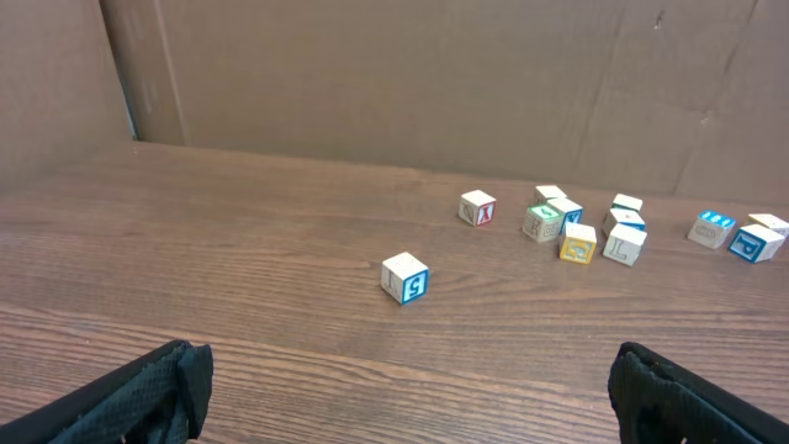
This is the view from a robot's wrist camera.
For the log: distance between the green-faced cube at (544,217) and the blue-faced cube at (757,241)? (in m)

Around 0.230 meters.

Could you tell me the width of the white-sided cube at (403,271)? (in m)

Around 0.045 meters.

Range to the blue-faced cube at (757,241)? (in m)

Around 0.430 meters.

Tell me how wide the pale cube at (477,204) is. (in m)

Around 0.040 meters.

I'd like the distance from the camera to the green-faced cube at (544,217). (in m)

Around 0.443 meters.

